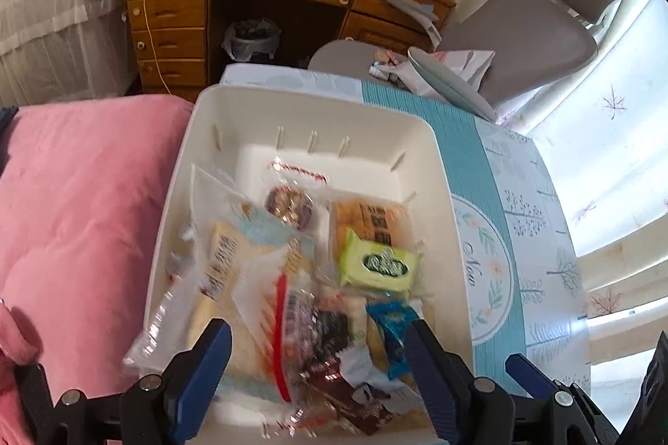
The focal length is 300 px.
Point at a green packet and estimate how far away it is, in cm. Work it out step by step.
Location: (368, 263)
Opposite edges: (341, 256), (415, 276)
Size in the image = √((415 - 341)² + (276 - 256)²) = 77 px
Actual size ≈ 6.4 cm
Depth = focal length · actual size / size in the image = 300 · 6.4 / 77 = 24.9 cm
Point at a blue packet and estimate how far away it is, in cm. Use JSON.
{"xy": [392, 316], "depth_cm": 22.7}
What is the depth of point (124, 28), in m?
0.77
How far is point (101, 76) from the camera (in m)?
0.84
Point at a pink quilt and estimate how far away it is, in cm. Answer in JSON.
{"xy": [73, 218], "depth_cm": 37.0}
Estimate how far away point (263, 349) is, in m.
0.18
